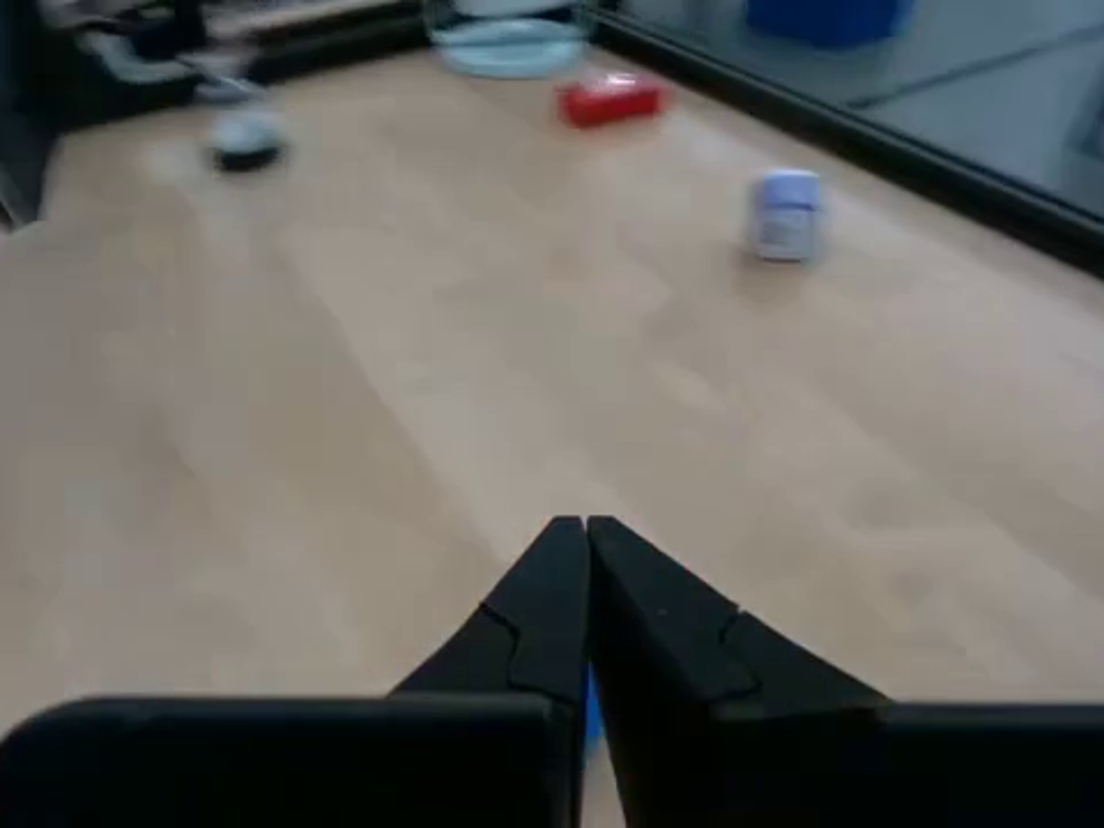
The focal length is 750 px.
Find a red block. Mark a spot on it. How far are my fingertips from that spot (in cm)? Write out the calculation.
Where the fingertips would meet: pixel (582, 545), depth ≈ 10.9 cm
Red block: pixel (610, 97), depth ≈ 46.6 cm
Ahead = object depth - fingertip depth = 46.6 - 10.9 = 35.7 cm
Right of the fingertips ≈ 5.3 cm
Down from the fingertips ≈ -21.9 cm
Straight-line distance = √(ahead² + right² + down²) = √(35.7² + 5.3² + (-21.9)²) = 42.2 cm
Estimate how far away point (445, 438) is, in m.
0.279
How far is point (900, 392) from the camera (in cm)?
28.5
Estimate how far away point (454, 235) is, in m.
0.382
